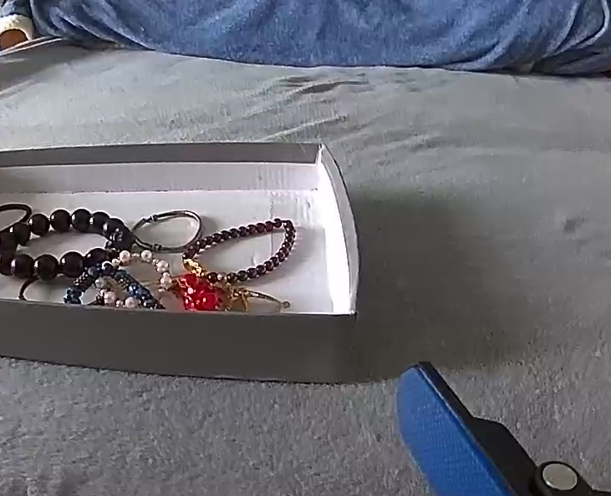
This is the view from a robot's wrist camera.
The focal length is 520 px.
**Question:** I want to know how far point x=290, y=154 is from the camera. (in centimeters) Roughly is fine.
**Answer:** 36

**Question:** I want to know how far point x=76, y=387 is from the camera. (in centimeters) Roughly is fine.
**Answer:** 20

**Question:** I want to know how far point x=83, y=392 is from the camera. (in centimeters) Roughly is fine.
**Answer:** 19

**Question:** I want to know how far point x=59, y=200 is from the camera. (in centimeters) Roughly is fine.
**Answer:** 35

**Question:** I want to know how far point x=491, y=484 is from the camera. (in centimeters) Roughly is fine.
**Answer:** 8

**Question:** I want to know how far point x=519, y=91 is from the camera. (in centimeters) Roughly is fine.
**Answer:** 73

